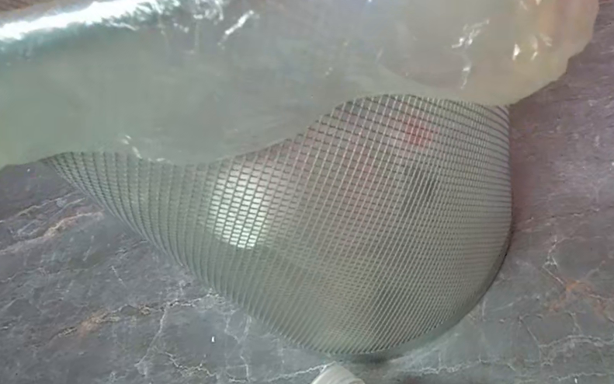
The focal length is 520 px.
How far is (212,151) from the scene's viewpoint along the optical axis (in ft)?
0.52

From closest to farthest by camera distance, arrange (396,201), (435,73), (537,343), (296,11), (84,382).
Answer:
(296,11)
(435,73)
(396,201)
(537,343)
(84,382)

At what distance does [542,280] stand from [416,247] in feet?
0.42

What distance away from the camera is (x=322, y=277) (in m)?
0.26

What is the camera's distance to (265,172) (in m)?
0.19

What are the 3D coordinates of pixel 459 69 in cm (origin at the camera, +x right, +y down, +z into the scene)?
(4.6, -3.5, 15.2)

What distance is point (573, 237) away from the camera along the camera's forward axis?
340 mm

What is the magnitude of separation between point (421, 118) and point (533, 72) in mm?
48

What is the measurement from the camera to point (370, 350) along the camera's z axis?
0.35 metres

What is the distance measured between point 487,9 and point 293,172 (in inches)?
3.50

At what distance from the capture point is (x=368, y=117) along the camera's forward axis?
186 millimetres

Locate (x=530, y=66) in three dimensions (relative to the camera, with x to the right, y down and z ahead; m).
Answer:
(0.075, -0.040, 0.162)

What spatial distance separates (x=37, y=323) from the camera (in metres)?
0.49

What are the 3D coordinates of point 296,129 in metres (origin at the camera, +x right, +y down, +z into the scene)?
(-0.001, -0.017, 0.155)

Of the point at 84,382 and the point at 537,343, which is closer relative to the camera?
the point at 537,343

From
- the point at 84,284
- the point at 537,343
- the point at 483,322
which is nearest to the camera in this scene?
the point at 537,343

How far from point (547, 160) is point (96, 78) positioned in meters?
0.34

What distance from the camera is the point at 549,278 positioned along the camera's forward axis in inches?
13.11

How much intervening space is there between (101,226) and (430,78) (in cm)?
42.7

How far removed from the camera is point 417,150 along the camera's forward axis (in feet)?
0.69

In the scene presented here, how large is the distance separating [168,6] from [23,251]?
46.6 cm

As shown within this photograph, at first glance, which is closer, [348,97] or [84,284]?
[348,97]
